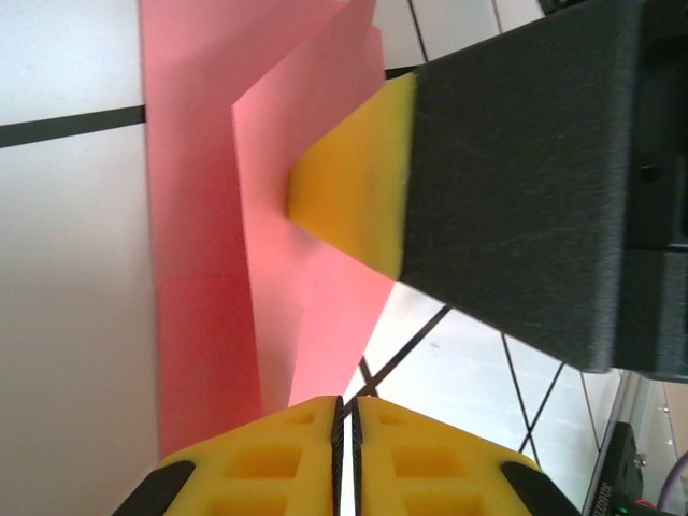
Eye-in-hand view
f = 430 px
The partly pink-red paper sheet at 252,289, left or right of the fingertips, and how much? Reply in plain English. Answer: It comes to 25 mm left.
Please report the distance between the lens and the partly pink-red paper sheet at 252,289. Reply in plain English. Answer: It's 109 mm away.
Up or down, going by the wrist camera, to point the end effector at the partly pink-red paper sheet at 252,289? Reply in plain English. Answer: The gripper should go up.
